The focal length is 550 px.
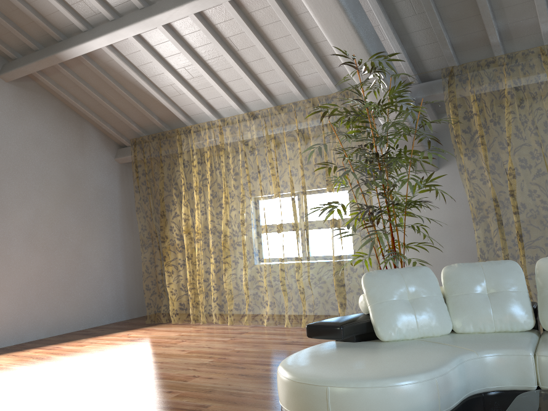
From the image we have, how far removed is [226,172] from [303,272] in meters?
4.12

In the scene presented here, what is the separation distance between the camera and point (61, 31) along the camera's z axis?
6028mm

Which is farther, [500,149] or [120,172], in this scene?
[500,149]

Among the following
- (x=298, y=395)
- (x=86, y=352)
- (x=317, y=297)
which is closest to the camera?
(x=298, y=395)

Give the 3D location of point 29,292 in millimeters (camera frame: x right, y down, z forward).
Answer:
(-3006, 1067, 6672)

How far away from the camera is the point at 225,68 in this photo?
615 centimetres

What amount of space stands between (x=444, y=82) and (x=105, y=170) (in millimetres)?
7567

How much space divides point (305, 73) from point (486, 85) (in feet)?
21.6

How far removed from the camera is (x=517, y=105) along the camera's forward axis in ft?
36.0

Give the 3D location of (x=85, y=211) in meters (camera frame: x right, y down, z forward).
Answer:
(-2.60, 0.09, 7.51)

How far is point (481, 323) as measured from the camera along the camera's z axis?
324 cm

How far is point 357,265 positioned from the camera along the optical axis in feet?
43.6

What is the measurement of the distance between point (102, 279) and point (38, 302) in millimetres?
1033

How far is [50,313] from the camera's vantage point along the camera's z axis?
6904mm

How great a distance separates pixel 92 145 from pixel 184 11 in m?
3.30

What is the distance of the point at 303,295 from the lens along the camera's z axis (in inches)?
787

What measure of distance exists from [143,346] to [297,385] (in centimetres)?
351

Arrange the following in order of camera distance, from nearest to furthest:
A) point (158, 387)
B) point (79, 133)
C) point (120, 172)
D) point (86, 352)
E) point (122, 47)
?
1. point (158, 387)
2. point (86, 352)
3. point (122, 47)
4. point (79, 133)
5. point (120, 172)

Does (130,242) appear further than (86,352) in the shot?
Yes

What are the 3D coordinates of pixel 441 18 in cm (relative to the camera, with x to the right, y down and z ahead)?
(154, -172, 503)

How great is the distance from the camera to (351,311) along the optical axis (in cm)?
1313

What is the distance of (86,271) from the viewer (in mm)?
7434

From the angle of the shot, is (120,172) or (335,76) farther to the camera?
(120,172)
